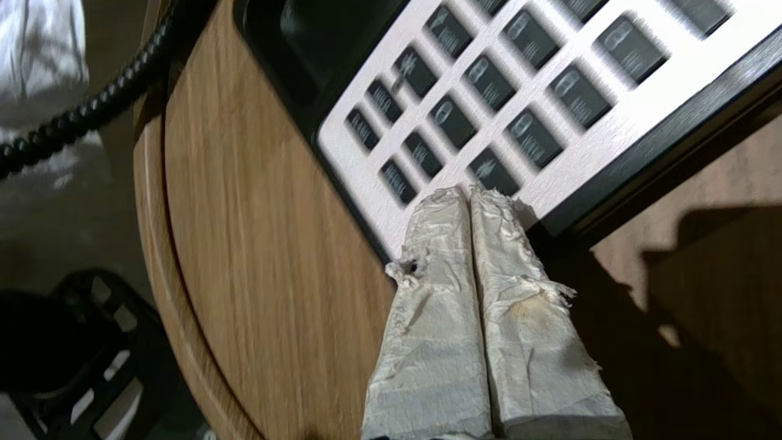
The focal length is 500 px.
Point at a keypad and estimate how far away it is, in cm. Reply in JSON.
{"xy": [624, 41], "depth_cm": 11.3}
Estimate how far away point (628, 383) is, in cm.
15.5
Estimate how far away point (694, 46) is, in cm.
10.5
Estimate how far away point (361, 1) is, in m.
0.167
